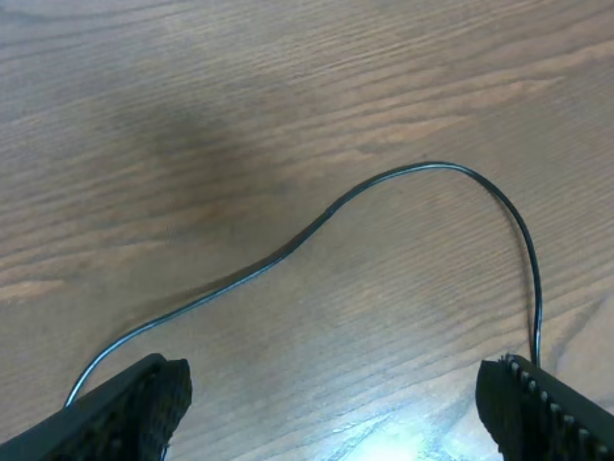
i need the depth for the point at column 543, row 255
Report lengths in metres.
0.328 m
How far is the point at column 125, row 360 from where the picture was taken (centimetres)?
30.3 cm
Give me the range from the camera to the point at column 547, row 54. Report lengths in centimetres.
37.9 cm
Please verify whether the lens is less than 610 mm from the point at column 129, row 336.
yes
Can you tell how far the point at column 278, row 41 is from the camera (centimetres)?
37.6 cm
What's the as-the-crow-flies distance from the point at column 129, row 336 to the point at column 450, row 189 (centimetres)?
26.6 cm
